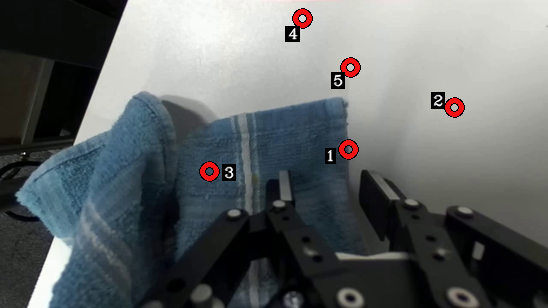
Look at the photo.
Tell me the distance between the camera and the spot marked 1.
170 mm

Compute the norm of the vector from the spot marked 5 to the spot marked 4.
39 mm

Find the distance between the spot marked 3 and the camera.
174 mm

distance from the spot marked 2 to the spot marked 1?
60 mm

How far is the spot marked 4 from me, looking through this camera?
165 mm

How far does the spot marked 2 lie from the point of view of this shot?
159 mm

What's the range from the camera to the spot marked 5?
165 mm

